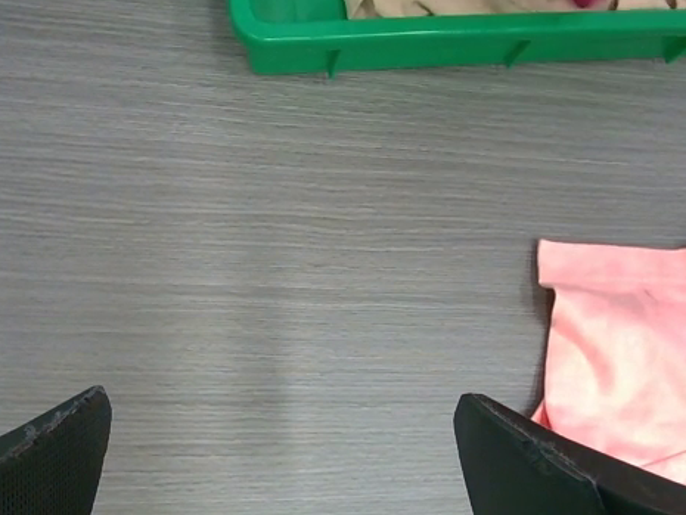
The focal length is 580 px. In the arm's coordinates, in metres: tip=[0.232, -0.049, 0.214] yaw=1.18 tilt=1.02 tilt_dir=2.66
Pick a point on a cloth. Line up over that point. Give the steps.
Cloth: pixel (658, 357)
Spot straight below the gripper: (241, 409)
Gap right in the picture ≈ 0.270 m
Gap up in the picture ≈ 0.032 m
Picture right, in the arm's axes = (cos(yaw), sin(yaw)) = (cos(1.18), sin(1.18)) = (0.381, 0.925)
Picture up, in the arm's axes = (-sin(yaw), cos(yaw)) = (-0.925, 0.381)
Move = gap right * picture right + gap up * picture up = 0.270 * (0.381, 0.925) + 0.032 * (-0.925, 0.381) = (0.073, 0.262) m
Target = tip + move = (0.232, -0.049) + (0.073, 0.262) = (0.305, 0.213) m
Length of the move = sqrt(0.073^2 + 0.262^2) = 0.272 m
Lined up before moving (within 0.02 m)? 0.272 >= 0.02, so no
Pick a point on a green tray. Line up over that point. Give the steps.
Green tray: pixel (326, 42)
Spot straight below the gripper: (241, 409)
Gap right in the picture ≈ 0.040 m
Gap up in the picture ≈ 0.198 m
Picture right, in the arm's axes = (cos(yaw), sin(yaw)) = (cos(1.18), sin(1.18)) = (0.381, 0.925)
Picture up, in the arm's axes = (-sin(yaw), cos(yaw)) = (-0.925, 0.381)
Move = gap right * picture right + gap up * picture up = 0.040 * (0.381, 0.925) + 0.198 * (-0.925, 0.381) = (-0.168, 0.112) m
Target = tip + move = (0.232, -0.049) + (-0.168, 0.112) = (0.064, 0.063) m
Length of the move = sqrt((-0.168)^2 + 0.112^2) = 0.202 m
Lined up before moving (within 0.02 m)? 0.202 >= 0.02, so no
